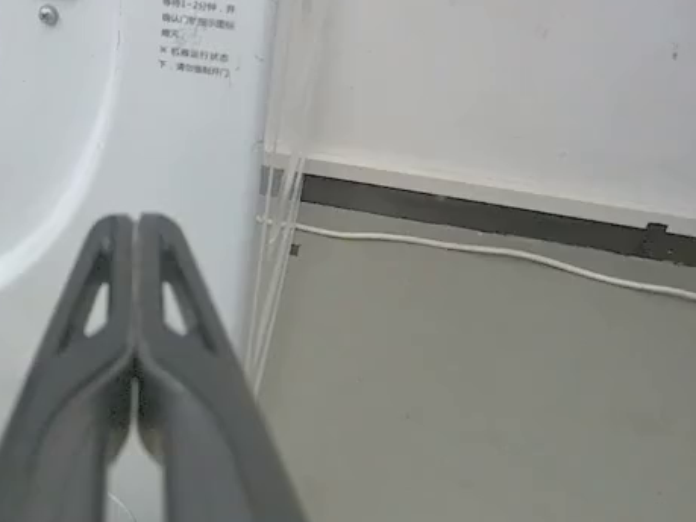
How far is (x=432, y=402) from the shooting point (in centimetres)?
77.4

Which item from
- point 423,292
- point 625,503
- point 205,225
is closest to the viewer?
point 205,225

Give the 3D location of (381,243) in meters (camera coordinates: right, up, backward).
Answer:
(0.034, 0.022, -0.938)

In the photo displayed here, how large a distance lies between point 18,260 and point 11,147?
6.5 cm

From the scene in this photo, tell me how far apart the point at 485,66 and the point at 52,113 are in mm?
604

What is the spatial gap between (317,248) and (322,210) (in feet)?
0.227

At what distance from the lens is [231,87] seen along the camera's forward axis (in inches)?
11.53

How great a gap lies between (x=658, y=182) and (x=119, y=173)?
0.726m

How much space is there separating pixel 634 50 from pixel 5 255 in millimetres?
670

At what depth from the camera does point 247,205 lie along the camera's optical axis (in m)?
0.330

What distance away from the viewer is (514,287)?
0.914 meters

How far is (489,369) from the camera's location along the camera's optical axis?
815 mm

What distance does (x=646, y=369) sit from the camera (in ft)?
2.796

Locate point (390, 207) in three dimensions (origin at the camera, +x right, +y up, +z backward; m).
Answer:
(0.046, 0.067, -0.960)

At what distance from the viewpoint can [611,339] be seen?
877mm

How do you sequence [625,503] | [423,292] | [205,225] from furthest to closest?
[423,292]
[625,503]
[205,225]

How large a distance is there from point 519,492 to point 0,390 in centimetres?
46.3

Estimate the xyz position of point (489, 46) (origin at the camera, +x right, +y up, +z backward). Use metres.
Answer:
(0.140, 0.224, -0.831)

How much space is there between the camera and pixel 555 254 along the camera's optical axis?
37.52 inches

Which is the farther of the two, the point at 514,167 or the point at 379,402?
the point at 514,167

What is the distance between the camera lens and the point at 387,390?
0.774 meters

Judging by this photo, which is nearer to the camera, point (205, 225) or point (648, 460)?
point (205, 225)
